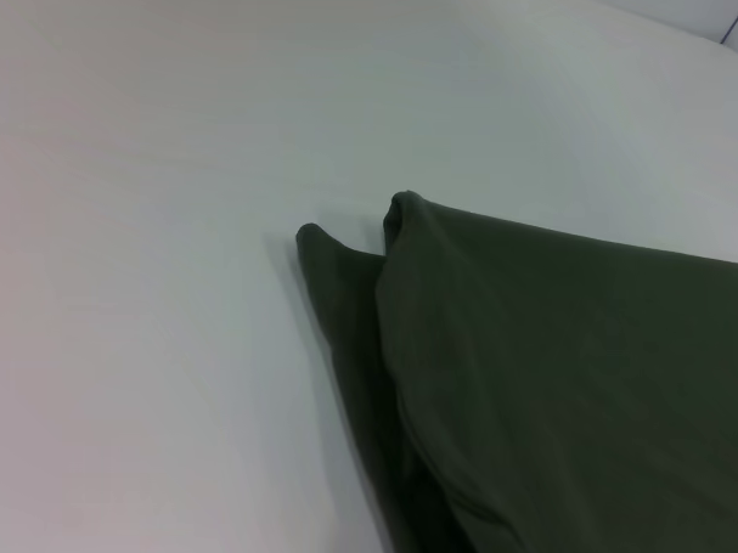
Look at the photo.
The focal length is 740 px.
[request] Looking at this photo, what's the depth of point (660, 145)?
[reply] 647 mm
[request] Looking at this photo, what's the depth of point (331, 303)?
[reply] 301 mm
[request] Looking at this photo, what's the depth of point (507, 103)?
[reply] 581 mm
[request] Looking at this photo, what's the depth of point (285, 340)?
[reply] 281 mm
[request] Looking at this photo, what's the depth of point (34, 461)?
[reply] 207 mm
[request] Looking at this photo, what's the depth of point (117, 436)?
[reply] 223 mm
